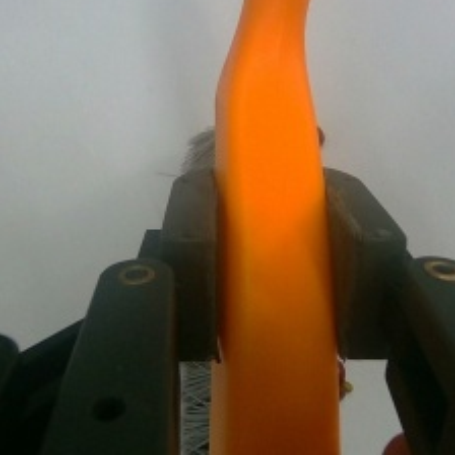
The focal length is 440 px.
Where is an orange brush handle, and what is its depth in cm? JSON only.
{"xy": [275, 409], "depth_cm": 8.1}
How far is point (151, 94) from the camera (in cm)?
18.6
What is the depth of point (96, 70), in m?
0.189
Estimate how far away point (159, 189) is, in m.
0.172
